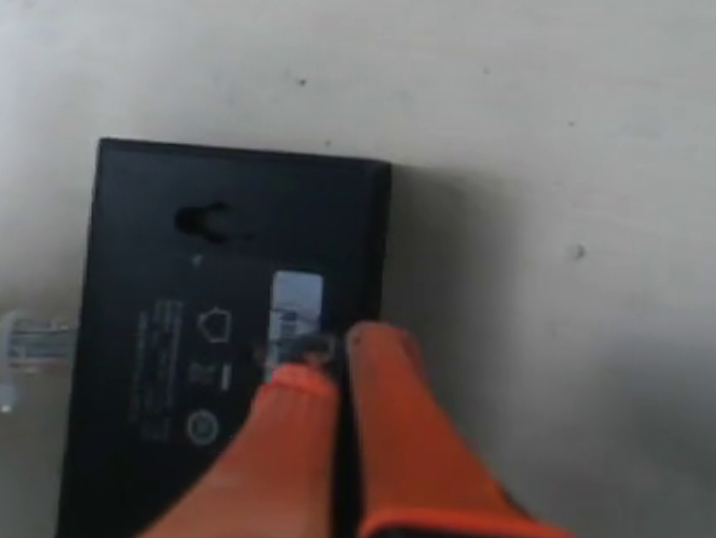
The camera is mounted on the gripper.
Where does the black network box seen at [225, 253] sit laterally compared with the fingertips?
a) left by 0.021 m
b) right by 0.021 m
a
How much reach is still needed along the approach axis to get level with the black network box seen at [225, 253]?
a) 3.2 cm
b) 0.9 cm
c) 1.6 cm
a
